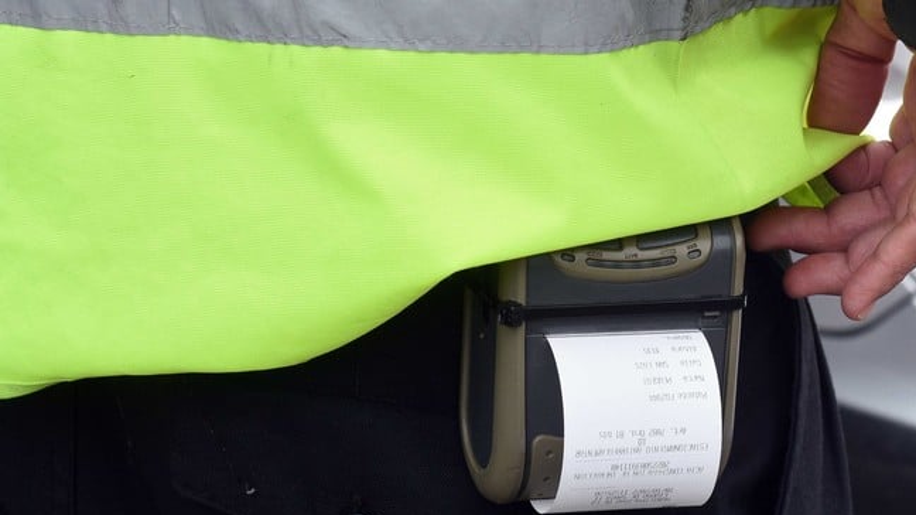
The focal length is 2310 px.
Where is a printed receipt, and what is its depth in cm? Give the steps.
Location: (636, 422)
Endpoints: (617, 508), (658, 333)
Span in the image = sqrt((658 - 617)^2 + (508 - 333)^2) = 180 px
Physical span ≈ 7.8 cm
Distance from the camera = focal length * physical span / span in the image = 2310 * 7.8 / 180 = 100.1 cm
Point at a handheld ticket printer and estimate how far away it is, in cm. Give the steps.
Location: (585, 309)
Endpoints: (461, 425), (741, 235)
Span in the image = sqrt((741 - 461)^2 + (425 - 235)^2) = 338 px
Physical span ≈ 14.5 cm
Distance from the camera = focal length * physical span / span in the image = 2310 * 14.5 / 338 = 99.1 cm
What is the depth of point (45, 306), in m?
0.942
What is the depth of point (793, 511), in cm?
107.4
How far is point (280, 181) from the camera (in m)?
0.925
